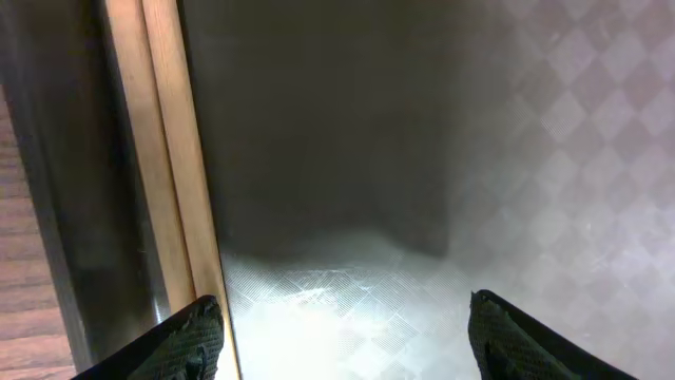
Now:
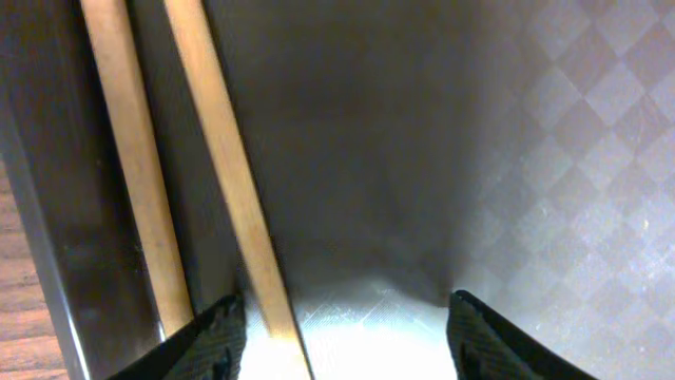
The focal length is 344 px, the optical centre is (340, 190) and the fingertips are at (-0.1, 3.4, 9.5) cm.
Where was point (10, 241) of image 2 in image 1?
[13, 243]
